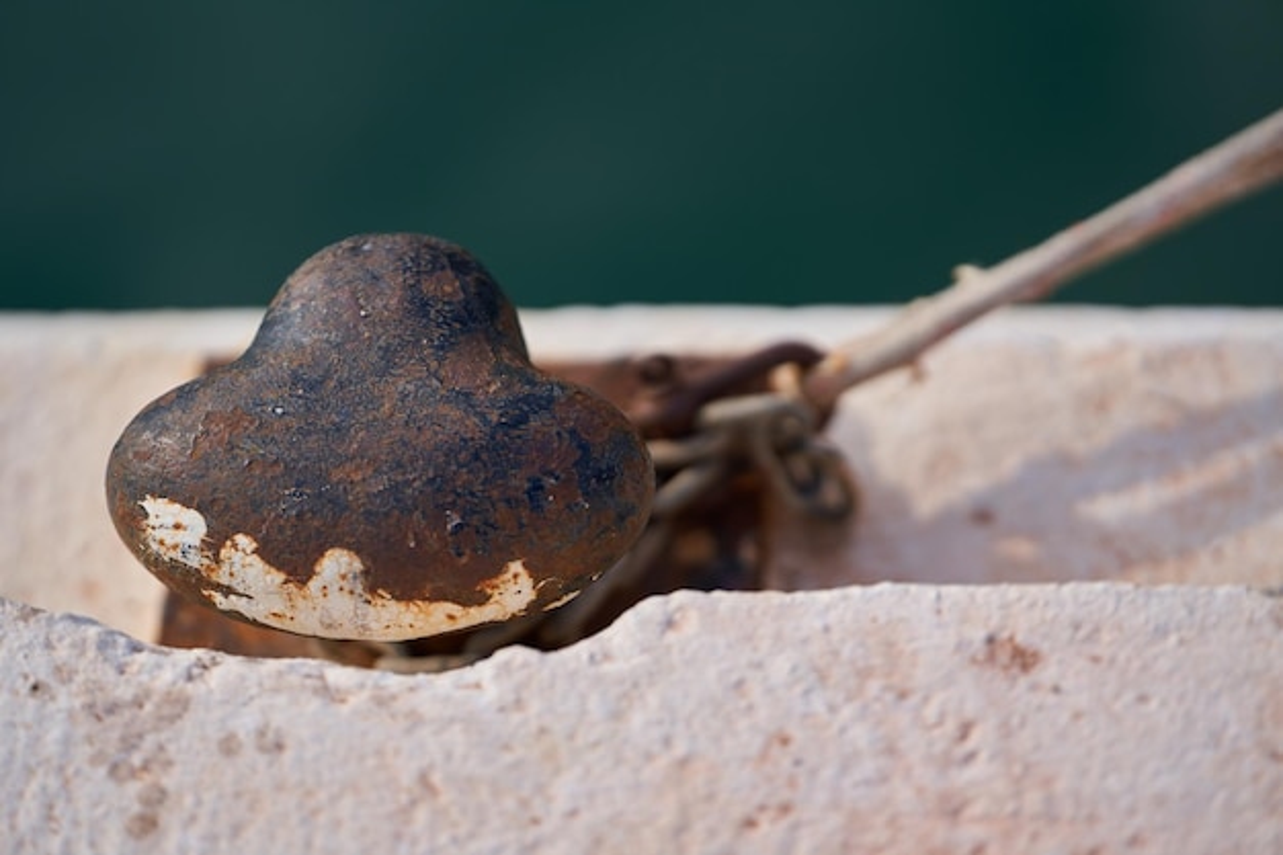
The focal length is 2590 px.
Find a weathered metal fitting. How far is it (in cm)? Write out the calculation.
Location: (382, 460)
Endpoints: (107, 472), (644, 448)
Span in the image = √((644 - 107)² + (472 - 448)²) = 538 px
Physical span ≈ 22.0 cm
Distance from the camera = focal length × physical span / span in the image = 2590 × 22.0 / 538 = 105.9 cm
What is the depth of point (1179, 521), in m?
1.455
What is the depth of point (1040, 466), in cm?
151.3
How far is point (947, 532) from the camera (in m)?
1.475
